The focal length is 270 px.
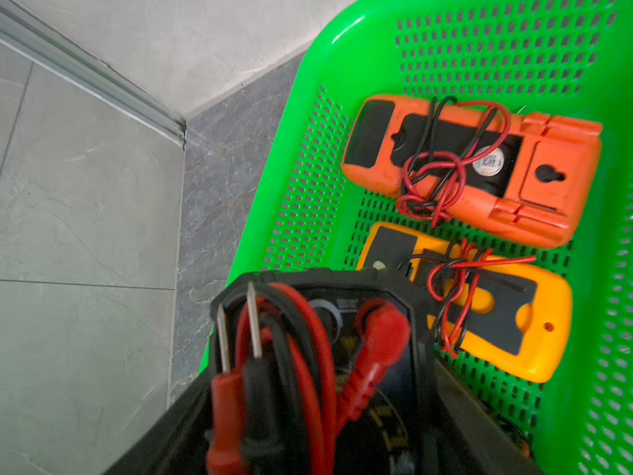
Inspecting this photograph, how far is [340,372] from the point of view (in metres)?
0.07

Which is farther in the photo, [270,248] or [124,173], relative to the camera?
[124,173]

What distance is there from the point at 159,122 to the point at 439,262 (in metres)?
0.52

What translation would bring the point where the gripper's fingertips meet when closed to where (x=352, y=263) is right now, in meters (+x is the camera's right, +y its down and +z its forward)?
(0.033, -0.023, 0.168)

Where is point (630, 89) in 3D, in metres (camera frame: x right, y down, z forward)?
(0.204, -0.090, 0.162)

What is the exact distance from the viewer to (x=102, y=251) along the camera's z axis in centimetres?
38.9

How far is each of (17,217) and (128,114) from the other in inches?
8.64

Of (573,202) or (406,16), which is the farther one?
(406,16)

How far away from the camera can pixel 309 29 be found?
369mm

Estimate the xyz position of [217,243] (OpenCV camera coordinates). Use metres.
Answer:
(-0.135, 0.007, 0.372)

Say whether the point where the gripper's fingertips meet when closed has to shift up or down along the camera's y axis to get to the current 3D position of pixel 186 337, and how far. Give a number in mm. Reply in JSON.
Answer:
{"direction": "down", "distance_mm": 77}

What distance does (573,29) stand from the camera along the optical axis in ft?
0.52

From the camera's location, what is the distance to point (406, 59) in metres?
0.22

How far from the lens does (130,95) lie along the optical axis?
0.43 meters

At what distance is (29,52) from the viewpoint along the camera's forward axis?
1.135 ft

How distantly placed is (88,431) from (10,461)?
6.5 centimetres

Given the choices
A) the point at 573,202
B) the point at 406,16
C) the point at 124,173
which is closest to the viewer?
the point at 573,202

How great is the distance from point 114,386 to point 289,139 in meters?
0.40

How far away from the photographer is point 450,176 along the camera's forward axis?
0.600 feet

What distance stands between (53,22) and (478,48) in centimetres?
50.4

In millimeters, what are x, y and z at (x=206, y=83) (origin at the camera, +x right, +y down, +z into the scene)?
(-184, -242, 442)

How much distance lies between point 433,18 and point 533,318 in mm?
200

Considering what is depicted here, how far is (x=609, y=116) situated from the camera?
178 mm

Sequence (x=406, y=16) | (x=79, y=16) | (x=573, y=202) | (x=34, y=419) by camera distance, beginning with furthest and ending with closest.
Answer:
(x=79, y=16) → (x=34, y=419) → (x=406, y=16) → (x=573, y=202)

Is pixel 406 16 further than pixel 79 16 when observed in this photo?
No

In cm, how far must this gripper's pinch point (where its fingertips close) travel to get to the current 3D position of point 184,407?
4.7

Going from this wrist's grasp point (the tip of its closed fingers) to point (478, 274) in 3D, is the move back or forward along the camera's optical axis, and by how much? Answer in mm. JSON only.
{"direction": "forward", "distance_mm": 74}
